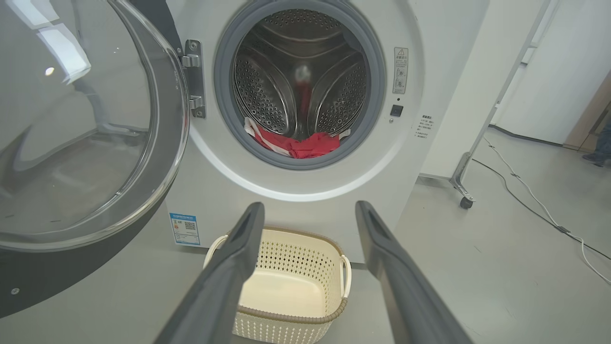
whats closer to the camera point (427, 104) or point (376, 300)
Reply in plain English.
Answer:
For point (427, 104) versus point (376, 300), closer to the camera is point (427, 104).
Distance of point (543, 156) relative to the clothes seen at (298, 143)? Report lengths in m. Reply in plain English.
Answer:
Between the clothes seen at (298, 143) and point (543, 156), the distance is 2.807 metres.
What is the distance between the camera and the clothes seen at (298, 143)? Report lengths in m. Reply in plain English.
Answer:
From the viewpoint of this photo, the clothes seen at (298, 143) is 0.569 metres away.
Between point (528, 196) and point (233, 211), how far is it? Report lengths in m. Reply in plain English.
Answer:
Taking depth into account, point (233, 211) and point (528, 196) are 1.668 metres apart.
Looking at this photo, what's the depth of point (427, 91)? Report lengths in m. Reply in plain English.
Answer:
The camera sees point (427, 91) at a depth of 0.437 metres.
From where this photo was taken, how far away is point (543, 156)? Report lengths in m. Reply in plain English.
Answer:
The camera sees point (543, 156) at a depth of 2.189 metres.
Depth of point (528, 196) from the viewer? Report lengths in m. Reply in plain English.
Answer:
Measured from the camera, point (528, 196) is 1.346 metres away.
Checking: how far is point (233, 211) from my camera right now? Report lengths in m. Reply in plain English.
Answer:
The estimated depth of point (233, 211) from the camera is 0.565 metres.
